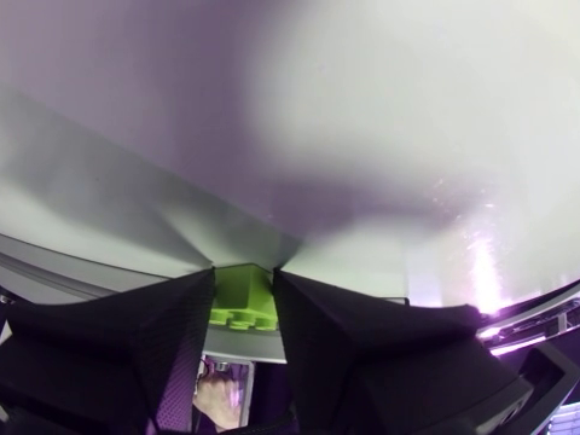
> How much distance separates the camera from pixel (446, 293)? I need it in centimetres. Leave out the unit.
15.9
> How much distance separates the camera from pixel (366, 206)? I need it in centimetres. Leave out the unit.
7.0
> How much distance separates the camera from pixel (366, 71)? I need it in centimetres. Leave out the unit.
3.6
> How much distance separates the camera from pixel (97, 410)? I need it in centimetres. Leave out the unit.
2.6
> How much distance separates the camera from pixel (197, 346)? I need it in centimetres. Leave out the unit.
8.5
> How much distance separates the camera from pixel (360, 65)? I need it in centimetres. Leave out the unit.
3.6
